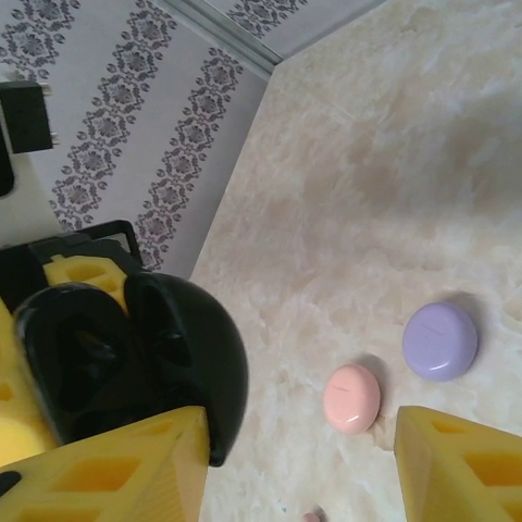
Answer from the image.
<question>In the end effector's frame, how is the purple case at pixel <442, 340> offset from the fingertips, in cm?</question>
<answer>right: 8.4 centimetres / down: 7.9 centimetres / forward: 14.0 centimetres</answer>
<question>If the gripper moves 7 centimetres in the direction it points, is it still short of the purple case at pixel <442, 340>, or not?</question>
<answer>yes</answer>
